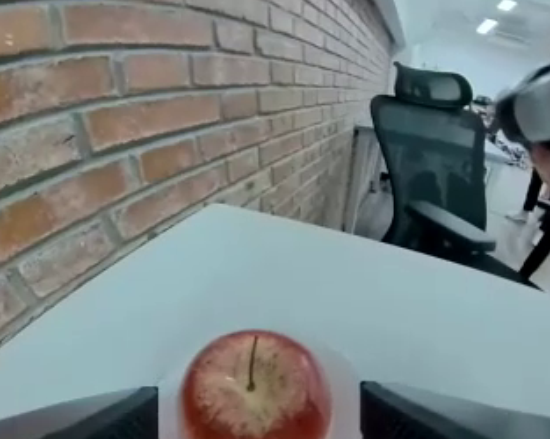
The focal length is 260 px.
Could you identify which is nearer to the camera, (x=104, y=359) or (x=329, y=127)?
(x=104, y=359)

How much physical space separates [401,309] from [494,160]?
1.37m

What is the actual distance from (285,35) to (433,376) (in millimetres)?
681

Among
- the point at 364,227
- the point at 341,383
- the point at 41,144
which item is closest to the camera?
the point at 341,383

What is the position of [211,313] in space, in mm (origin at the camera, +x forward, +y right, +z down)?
(235, -60, 88)

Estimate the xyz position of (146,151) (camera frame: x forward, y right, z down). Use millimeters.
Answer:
(321, -162, -90)

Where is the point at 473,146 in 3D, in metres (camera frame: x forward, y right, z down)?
(0.893, 0.755, -0.304)

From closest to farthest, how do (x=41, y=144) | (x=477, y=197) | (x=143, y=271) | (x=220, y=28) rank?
(x=41, y=144), (x=143, y=271), (x=220, y=28), (x=477, y=197)

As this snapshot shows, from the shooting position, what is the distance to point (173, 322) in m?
0.22

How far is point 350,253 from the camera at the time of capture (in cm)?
31.8

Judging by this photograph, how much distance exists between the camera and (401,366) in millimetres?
181

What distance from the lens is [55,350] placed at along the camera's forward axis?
182 millimetres

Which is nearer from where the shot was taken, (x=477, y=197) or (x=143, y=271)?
(x=143, y=271)

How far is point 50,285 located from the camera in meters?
0.22

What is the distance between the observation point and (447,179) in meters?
0.89

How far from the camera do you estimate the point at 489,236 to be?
41.5 centimetres

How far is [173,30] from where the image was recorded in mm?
312

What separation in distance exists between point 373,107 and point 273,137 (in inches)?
17.35

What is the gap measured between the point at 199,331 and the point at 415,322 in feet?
0.66

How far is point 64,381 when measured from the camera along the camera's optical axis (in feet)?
0.52

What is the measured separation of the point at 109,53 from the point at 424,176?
0.93 meters

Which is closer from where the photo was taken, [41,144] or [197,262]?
[41,144]

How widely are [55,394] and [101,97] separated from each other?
0.29 meters
